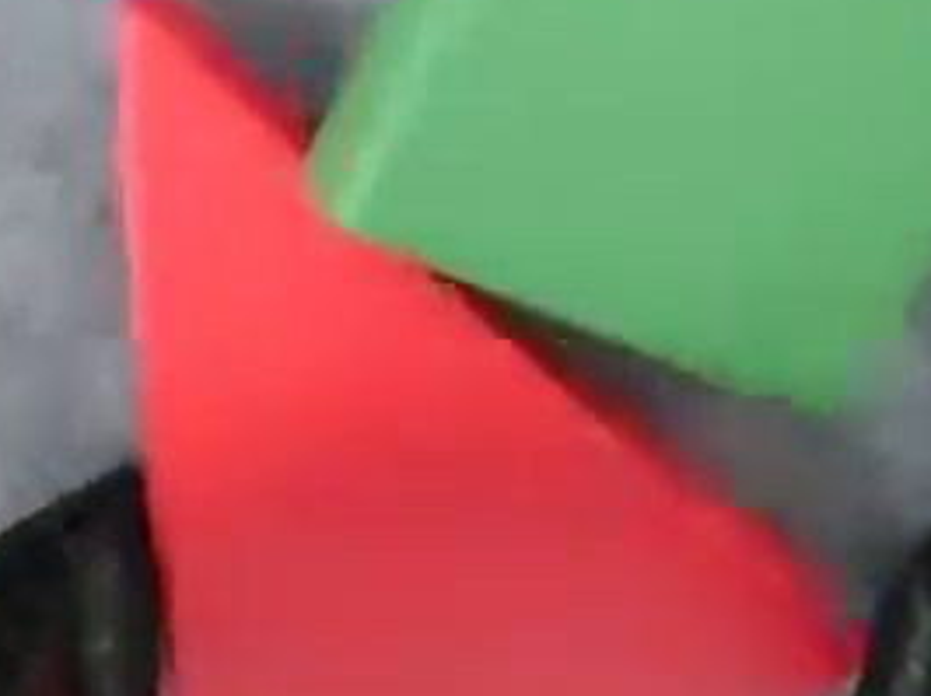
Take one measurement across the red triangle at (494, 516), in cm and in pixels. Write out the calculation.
Actual span ≈ 3.8 cm
Edge pixels: (158, 547), (709, 497)
Apparent span = √((709 - 158)² + (547 - 497)²) = 553 px
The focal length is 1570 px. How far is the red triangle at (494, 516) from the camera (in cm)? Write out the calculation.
Depth = focal length · actual span / apparent span = 1570 · 3.8 / 553 = 10.8 cm
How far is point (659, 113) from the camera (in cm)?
9.2
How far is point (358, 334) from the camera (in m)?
0.100
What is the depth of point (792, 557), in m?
0.111
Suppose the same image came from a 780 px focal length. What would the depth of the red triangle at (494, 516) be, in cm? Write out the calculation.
Depth = focal length · actual span / apparent span = 780 · 3.8 / 553 = 5.4 cm
